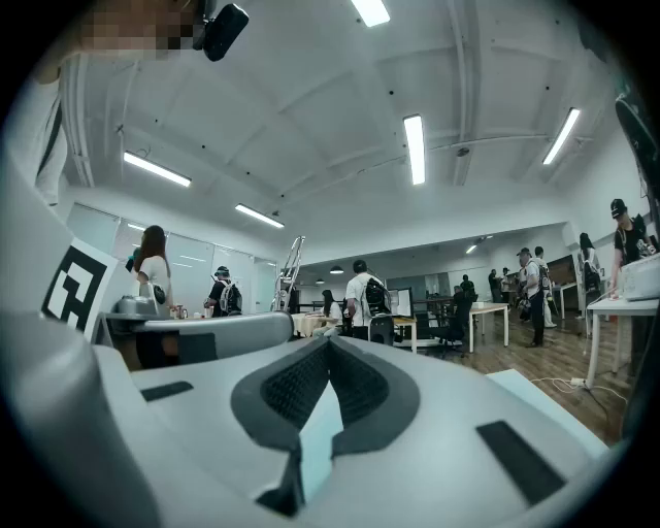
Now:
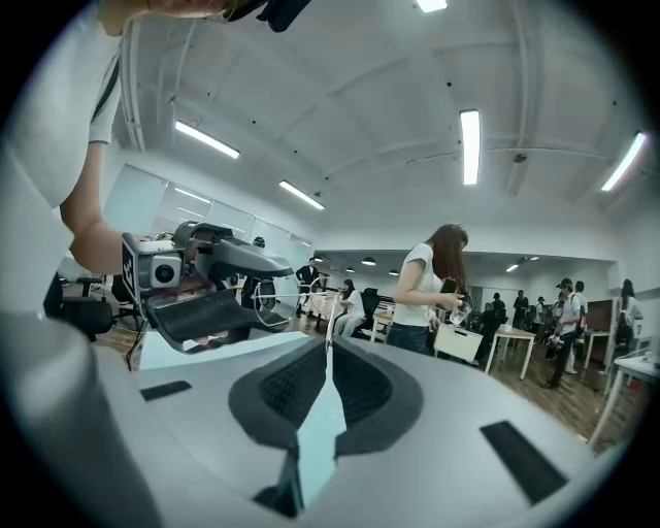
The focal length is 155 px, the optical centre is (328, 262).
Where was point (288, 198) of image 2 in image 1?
[246, 221]
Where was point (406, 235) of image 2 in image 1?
[367, 240]
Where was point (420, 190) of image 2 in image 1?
[373, 195]
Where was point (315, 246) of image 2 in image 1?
[280, 265]
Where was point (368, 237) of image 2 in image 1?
[332, 248]
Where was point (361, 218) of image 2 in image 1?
[322, 230]
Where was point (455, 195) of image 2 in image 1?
[405, 195]
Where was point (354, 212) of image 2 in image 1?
[314, 226]
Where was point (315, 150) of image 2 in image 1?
[267, 169]
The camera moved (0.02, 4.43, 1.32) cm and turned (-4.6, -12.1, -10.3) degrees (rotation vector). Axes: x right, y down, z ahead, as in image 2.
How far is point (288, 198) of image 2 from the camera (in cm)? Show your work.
In image 1: (246, 221)
Lens distortion: too large to triangulate
Estimated depth: about 435.6 cm
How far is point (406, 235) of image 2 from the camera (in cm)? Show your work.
In image 1: (367, 240)
Lens distortion: small
Corrected for the turn = (367, 240) rotated by (4.6, 12.1, 10.3) degrees = (410, 236)
Parallax in x = 410 - 406 = 4 px, too small to triangulate
Estimated depth: about 323.3 cm
